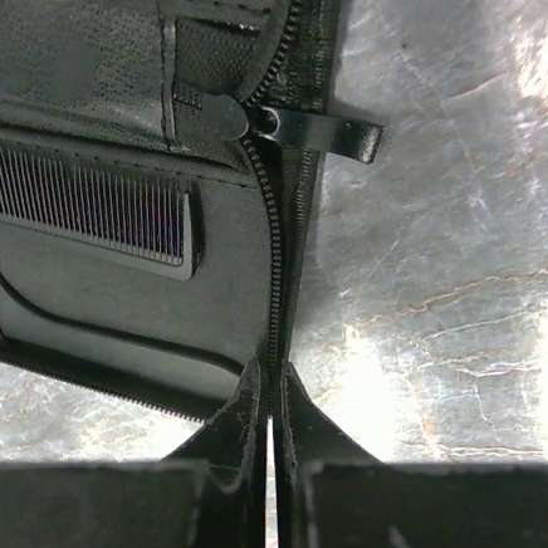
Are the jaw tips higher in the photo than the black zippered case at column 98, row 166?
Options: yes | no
no
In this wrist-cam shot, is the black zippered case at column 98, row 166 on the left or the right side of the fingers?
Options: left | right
left
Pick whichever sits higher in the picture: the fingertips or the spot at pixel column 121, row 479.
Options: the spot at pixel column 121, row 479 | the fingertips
the fingertips
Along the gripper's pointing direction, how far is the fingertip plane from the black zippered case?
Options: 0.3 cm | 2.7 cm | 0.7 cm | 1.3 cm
2.7 cm
